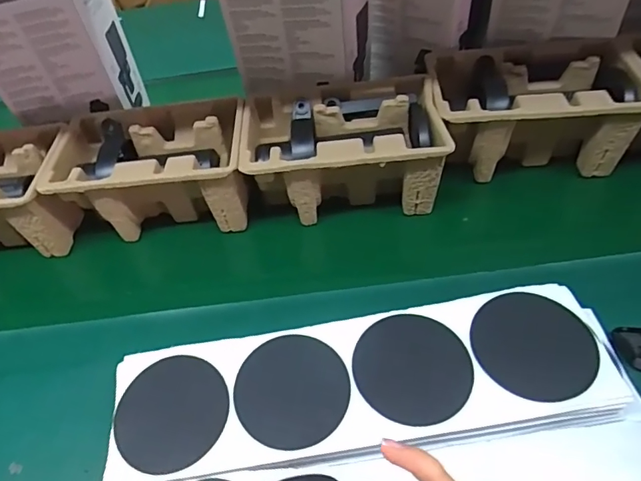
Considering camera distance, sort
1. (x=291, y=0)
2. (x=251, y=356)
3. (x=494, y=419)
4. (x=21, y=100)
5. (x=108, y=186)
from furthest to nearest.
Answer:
(x=21, y=100), (x=291, y=0), (x=108, y=186), (x=251, y=356), (x=494, y=419)

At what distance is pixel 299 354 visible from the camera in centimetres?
40.2

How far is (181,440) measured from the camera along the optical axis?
36.4cm

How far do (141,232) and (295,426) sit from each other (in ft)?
1.124

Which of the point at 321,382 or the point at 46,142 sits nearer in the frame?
the point at 321,382

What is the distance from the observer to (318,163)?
482mm

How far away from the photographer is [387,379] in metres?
0.383

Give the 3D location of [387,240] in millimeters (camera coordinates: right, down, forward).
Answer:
(82, 1, 587)

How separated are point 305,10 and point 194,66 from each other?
548mm

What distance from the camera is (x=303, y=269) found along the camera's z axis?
599 mm

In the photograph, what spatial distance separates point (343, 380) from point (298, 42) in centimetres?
41.2

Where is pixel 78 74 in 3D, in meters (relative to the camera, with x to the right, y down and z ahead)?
(-0.322, -0.220, 0.603)

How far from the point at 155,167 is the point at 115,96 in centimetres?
20.3

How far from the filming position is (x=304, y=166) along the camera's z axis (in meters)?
0.482

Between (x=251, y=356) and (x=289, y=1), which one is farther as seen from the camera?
(x=289, y=1)

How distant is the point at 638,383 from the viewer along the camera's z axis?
410 millimetres

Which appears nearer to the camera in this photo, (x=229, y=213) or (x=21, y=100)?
(x=229, y=213)

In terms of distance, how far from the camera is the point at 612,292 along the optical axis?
454 mm

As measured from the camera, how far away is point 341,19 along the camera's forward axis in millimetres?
549

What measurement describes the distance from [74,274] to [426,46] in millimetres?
557

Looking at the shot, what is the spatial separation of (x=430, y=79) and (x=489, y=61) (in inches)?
3.24

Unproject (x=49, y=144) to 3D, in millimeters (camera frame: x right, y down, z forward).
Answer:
(-336, -118, 559)

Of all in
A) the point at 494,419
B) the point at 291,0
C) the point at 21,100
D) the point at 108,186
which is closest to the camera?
the point at 494,419
